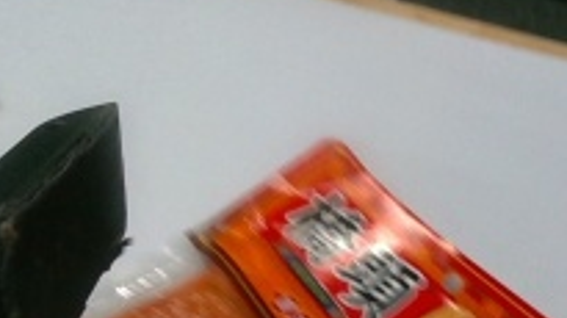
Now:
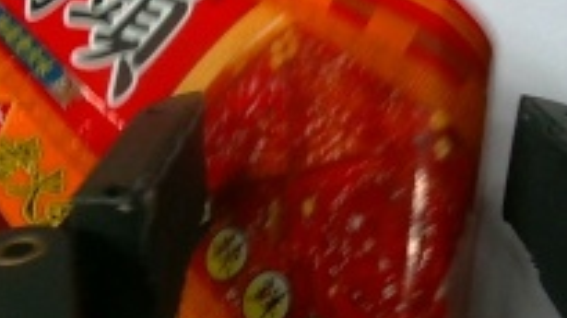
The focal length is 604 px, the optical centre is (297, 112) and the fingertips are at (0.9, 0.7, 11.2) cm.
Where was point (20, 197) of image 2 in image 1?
out of view
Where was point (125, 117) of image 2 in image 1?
out of view
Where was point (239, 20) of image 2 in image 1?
[442, 307]
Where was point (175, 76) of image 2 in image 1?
out of view
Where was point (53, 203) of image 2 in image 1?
out of view
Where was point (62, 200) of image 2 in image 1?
out of view
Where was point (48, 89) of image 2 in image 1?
[328, 312]
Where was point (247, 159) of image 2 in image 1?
out of view
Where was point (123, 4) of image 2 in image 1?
[369, 273]
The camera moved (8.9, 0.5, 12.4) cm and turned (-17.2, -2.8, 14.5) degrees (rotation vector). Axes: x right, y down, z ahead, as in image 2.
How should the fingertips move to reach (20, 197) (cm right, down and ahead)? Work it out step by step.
Match in image 1: out of view, so can't triangulate
Depth ≈ 12.4 cm
Right of the camera = (x - centre x) × depth / focal length = (20 - 297) × 12.4 / 604 = -5.7 cm
Down from the camera = (y - centre y) × depth / focal length = (197 - 112) × 12.4 / 604 = 1.7 cm
Offset = (right, down, depth) - fingertips = (-5.7, 1.7, 12.4) - (0.9, 0.7, 11.2) = (-6.6, 1.0, 1.2) cm
Is that point where the fingertips would close? no
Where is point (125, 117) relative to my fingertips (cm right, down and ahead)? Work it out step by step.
Match in image 1: out of view, so can't triangulate
Depth ≈ 12.4 cm
Right of the camera = (x - centre x) × depth / focal length = (125 - 297) × 12.4 / 604 = -3.5 cm
Down from the camera = (y - centre y) × depth / focal length = (117 - 112) × 12.4 / 604 = 0.1 cm
Offset = (right, down, depth) - fingertips = (-3.5, 0.1, 12.4) - (0.9, 0.7, 11.2) = (-4.4, -0.6, 1.2) cm
Is that point where the fingertips would close? maybe
